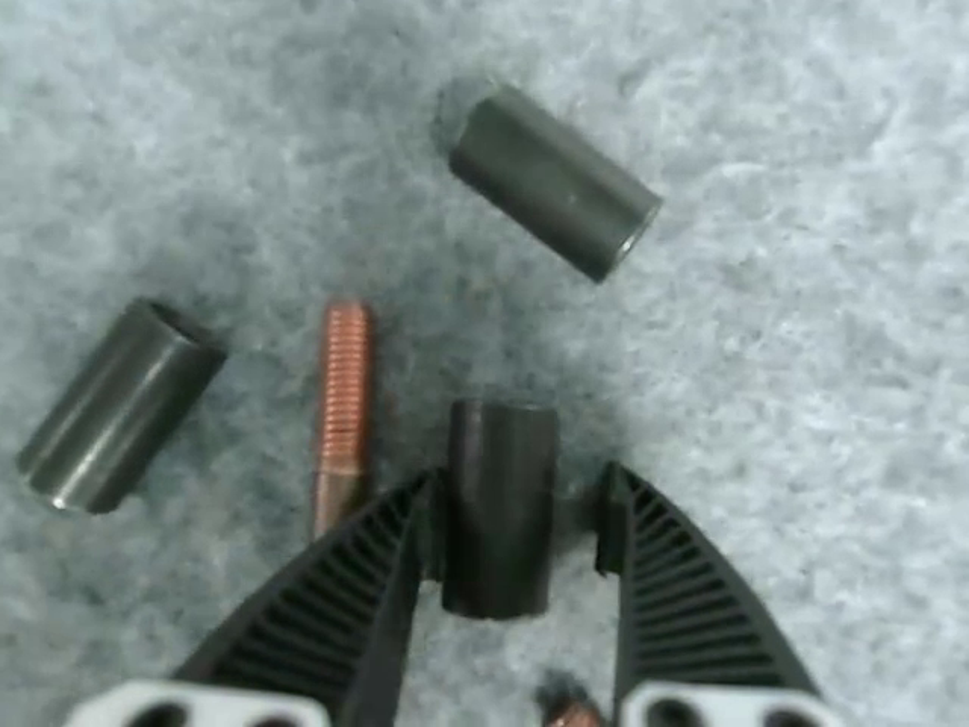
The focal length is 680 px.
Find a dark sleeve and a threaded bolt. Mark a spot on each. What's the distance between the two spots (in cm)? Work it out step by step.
Dark sleeve: at (500, 517), depth: about 10.9 cm
Threaded bolt: at (344, 400), depth: about 11.7 cm
Offset in the image plane: about 3.2 cm
Depth offset = 11.7 - 10.9 = 0.8 cm
Total distance = sqrt(offset in the image plane^2 + depth offset^2) = sqrt(3.2^2 + 0.8^2) = 3.3 cm
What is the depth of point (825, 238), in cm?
12.4
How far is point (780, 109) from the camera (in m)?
0.126
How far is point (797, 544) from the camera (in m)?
0.121
